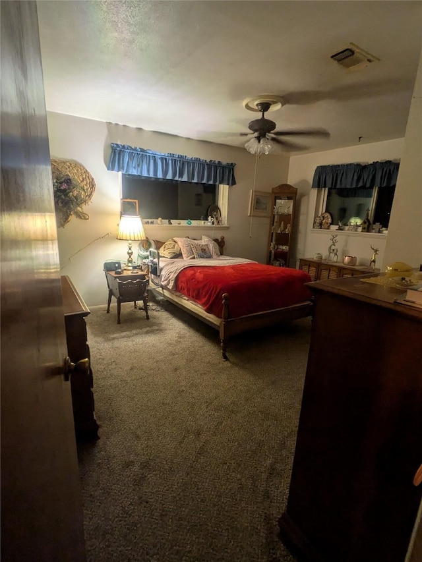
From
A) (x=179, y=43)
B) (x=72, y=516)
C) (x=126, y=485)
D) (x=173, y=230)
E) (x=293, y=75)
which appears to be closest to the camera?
(x=72, y=516)

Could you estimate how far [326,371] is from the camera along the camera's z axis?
101cm

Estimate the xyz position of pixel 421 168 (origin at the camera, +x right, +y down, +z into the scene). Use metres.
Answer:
(0.93, -0.50, 1.25)

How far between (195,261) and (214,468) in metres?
2.58

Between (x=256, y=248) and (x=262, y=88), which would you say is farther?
(x=256, y=248)

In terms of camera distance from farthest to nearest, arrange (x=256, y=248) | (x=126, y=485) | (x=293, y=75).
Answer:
(x=256, y=248) > (x=293, y=75) > (x=126, y=485)

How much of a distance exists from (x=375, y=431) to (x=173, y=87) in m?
2.92

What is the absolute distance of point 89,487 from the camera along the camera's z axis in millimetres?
1406

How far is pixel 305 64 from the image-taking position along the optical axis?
6.92ft

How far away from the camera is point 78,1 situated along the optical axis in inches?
61.3

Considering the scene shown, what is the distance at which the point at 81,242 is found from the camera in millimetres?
3773

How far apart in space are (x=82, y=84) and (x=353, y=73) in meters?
2.32

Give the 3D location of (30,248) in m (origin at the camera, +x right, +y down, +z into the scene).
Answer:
(-0.32, -0.06, 0.50)

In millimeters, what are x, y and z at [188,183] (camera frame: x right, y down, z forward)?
(-370, -1587, 4582)

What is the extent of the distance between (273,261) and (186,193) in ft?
6.68

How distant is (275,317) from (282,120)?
2.33 metres

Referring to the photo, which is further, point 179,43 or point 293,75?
point 293,75

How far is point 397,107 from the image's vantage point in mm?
2852

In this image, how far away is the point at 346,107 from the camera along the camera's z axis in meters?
2.86

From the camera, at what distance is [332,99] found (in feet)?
8.82

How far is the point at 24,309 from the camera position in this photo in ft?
1.44

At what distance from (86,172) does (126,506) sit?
3542 mm

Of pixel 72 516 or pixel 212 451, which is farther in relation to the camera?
pixel 212 451
